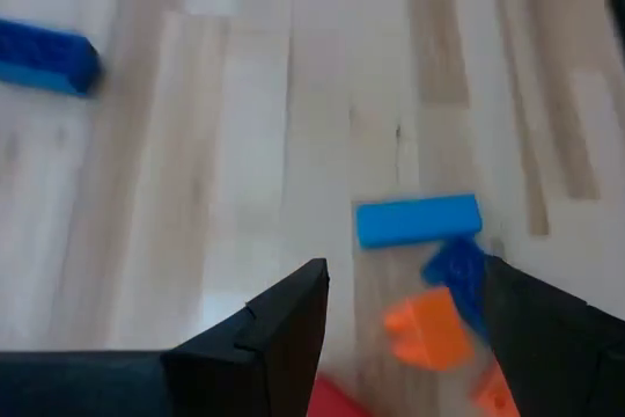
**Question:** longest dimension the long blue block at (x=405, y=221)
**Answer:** Approximately 0.077 m.

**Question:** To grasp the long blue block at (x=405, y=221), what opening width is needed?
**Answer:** About 0.026 m, judging by the image.

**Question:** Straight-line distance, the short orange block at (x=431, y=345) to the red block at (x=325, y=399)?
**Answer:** About 0.059 m apart.

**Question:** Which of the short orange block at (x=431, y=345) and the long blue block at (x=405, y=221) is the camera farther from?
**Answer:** That would be the long blue block.

